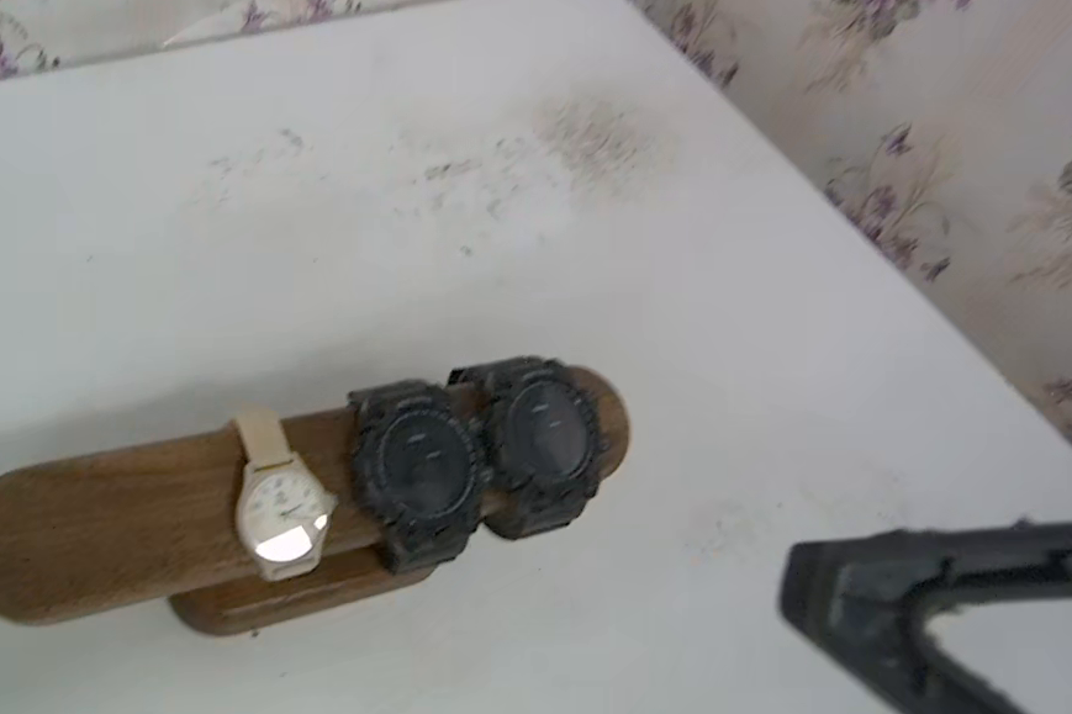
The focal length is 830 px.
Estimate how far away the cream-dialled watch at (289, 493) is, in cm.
28.0
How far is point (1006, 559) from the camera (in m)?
0.114
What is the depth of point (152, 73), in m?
0.525
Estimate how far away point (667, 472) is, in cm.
45.2
